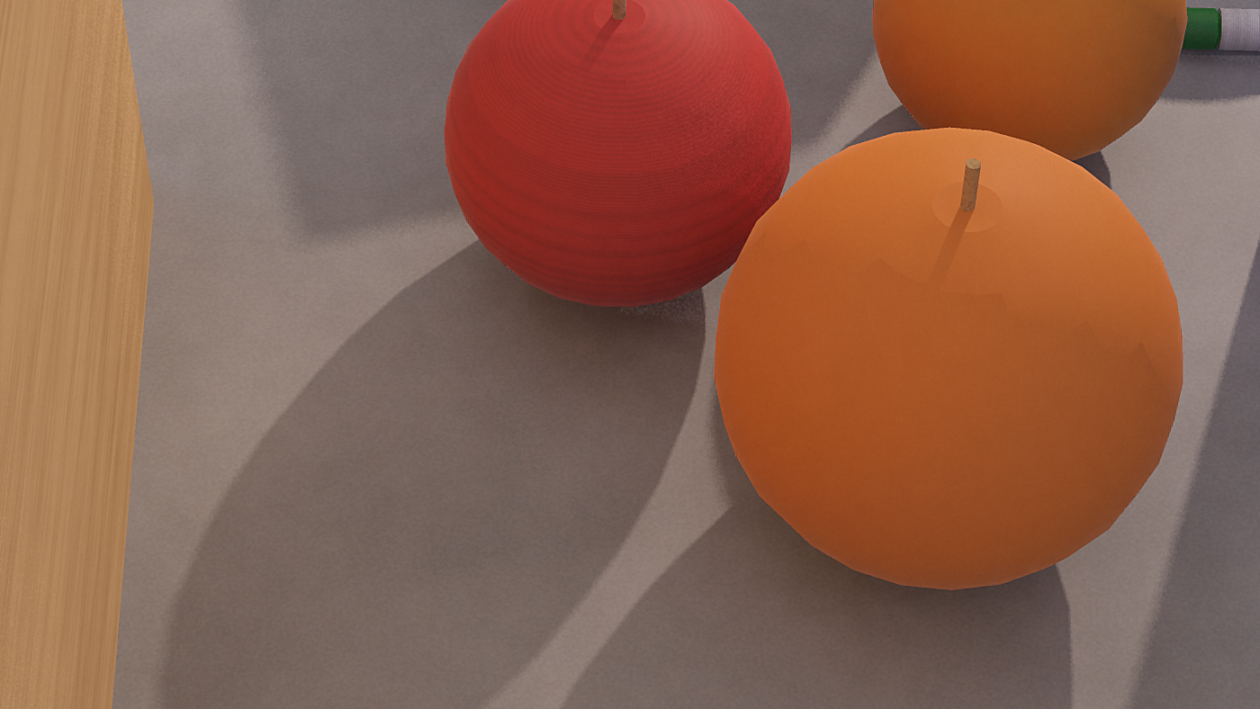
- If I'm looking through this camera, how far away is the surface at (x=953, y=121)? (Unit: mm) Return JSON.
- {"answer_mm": 579}
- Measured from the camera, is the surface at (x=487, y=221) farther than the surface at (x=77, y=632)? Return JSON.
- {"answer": true}
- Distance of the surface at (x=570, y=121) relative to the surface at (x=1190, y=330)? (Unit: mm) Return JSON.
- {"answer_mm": 134}
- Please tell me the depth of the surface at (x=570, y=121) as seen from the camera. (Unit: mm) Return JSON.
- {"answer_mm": 532}
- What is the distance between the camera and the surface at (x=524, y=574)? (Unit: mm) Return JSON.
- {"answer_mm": 532}
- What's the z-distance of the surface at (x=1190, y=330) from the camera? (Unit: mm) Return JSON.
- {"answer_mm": 574}
